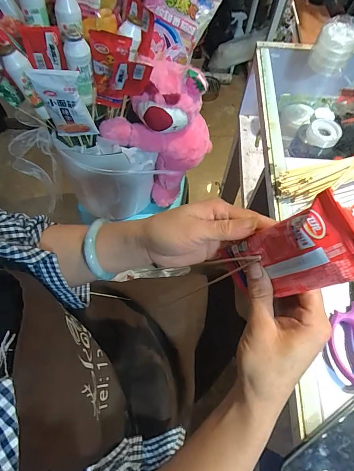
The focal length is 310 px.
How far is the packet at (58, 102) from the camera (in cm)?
50.6
